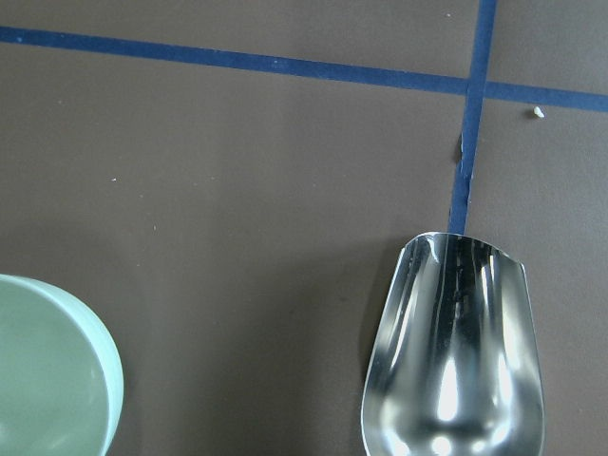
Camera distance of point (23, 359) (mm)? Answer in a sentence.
In camera coordinates, point (23, 359) has a depth of 276 millimeters.
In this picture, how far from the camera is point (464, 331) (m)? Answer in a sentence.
From the viewpoint of this photo, point (464, 331) is 0.248 meters away.
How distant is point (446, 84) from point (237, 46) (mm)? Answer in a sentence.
The vector from point (237, 46) to point (446, 84) has a length of 130 millimeters.
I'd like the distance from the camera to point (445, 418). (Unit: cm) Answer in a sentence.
Point (445, 418) sits 24.6 centimeters from the camera.
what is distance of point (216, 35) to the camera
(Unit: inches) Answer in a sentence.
In this image, the depth of point (216, 35) is roughly 10.7 inches.
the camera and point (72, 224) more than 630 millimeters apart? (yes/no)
no
